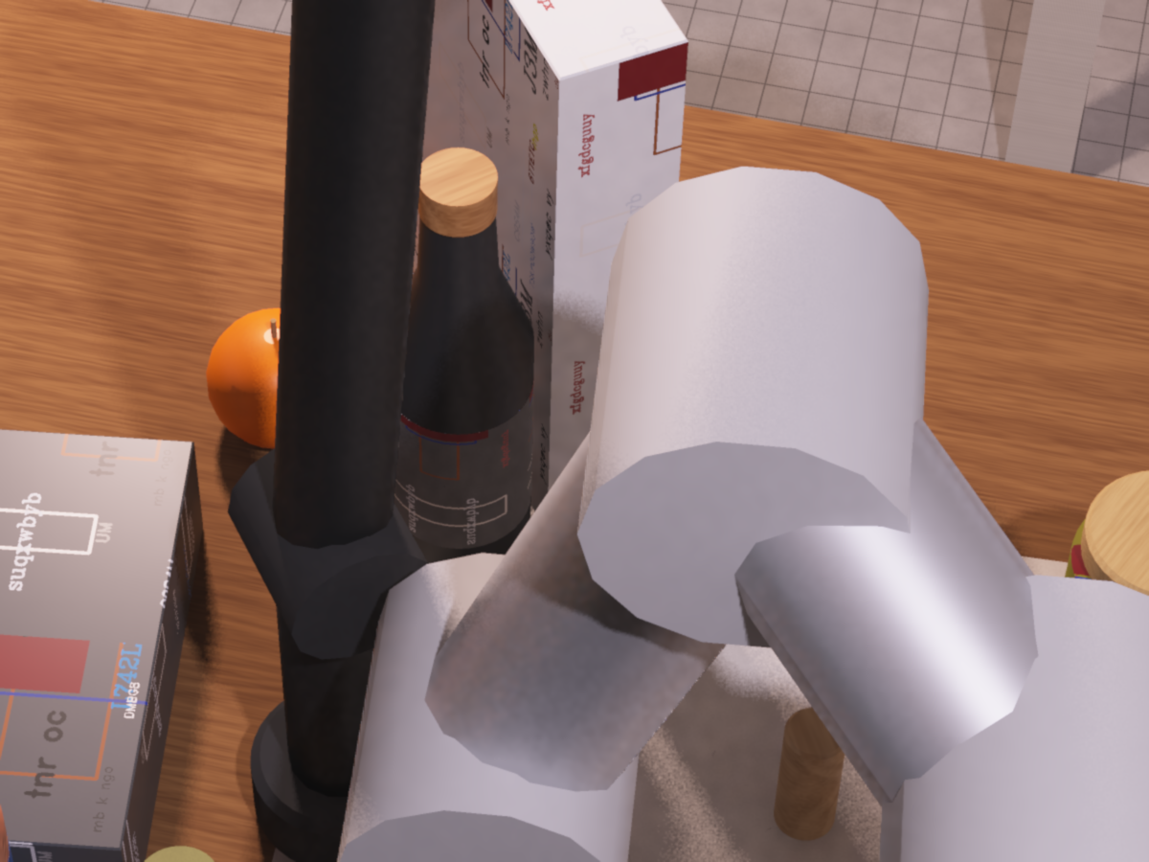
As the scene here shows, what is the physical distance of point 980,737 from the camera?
90.5 centimetres

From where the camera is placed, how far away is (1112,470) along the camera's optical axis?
56.34 inches

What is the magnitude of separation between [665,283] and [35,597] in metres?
0.444

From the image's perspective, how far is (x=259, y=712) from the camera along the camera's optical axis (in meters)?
1.340

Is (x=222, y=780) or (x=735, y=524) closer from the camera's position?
(x=735, y=524)

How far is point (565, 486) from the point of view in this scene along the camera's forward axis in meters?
1.004

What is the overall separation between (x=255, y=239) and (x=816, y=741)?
0.401 meters

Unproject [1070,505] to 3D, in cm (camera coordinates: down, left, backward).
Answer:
(3.2, -21.6, -141.8)

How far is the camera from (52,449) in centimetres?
134.9

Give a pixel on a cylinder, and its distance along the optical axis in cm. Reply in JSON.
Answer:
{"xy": [807, 778], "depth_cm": 126.9}

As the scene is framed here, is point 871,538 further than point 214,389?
No

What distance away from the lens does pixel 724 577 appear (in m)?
0.944

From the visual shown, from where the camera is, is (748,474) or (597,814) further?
(597,814)

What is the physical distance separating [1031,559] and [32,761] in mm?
436

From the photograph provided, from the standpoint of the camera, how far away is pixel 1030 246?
1.514 meters

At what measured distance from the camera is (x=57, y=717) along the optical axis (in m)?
1.265

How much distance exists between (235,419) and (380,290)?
0.357 meters

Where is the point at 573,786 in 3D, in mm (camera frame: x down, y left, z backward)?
(117, 0, -1071)
